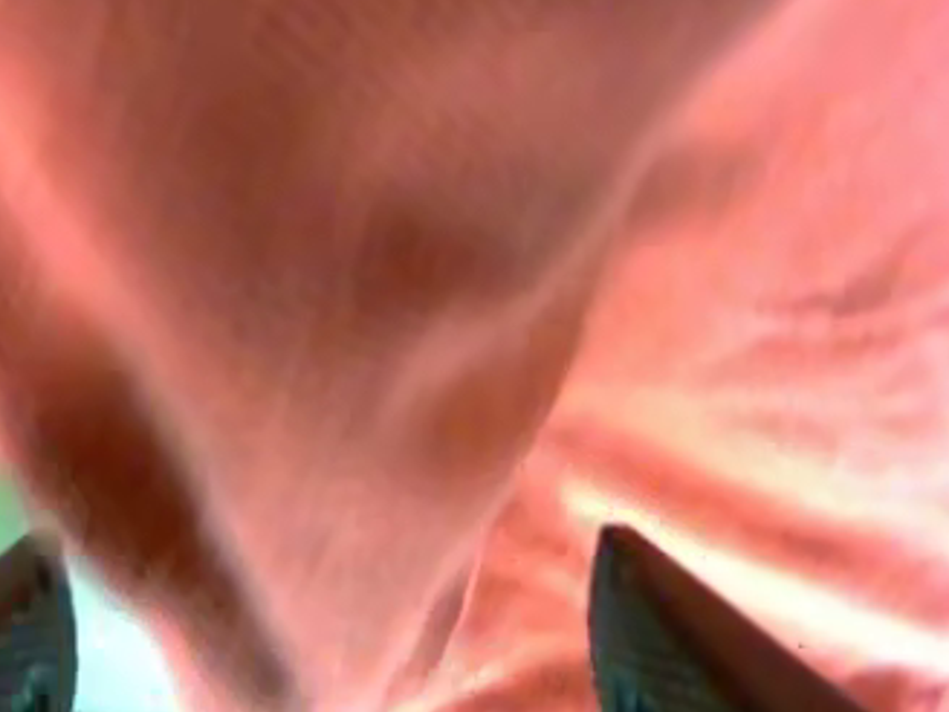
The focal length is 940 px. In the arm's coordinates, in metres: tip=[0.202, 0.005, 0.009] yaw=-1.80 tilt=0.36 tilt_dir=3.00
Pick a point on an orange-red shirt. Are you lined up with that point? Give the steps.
Orange-red shirt: pixel (366, 99)
Going straight down, the gripper lands at: (326, 396)
Gap right in the image ~ 0.003 m
Gap up in the image ~ 0.046 m
Image right, in the arm's axes = (cos(yaw), sin(yaw)) = (cos(-1.80), sin(-1.80)) = (-0.227, -0.974)
Image up, in the arm's axes = (-sin(yaw), cos(yaw)) = (0.974, -0.227)
Move = gap right * image right + gap up * image up = 0.003 * (-0.227, -0.974) + 0.046 * (0.974, -0.227) = (0.044, -0.013) m
Target = tip + move = (0.202, 0.005) + (0.044, -0.013) = (0.246, -0.008) m
Distance to move = sqrt(0.044**2 + (-0.013)**2) = 0.046 m
Lined up (within 0.02 m)? 0.046 >= 0.02, so no
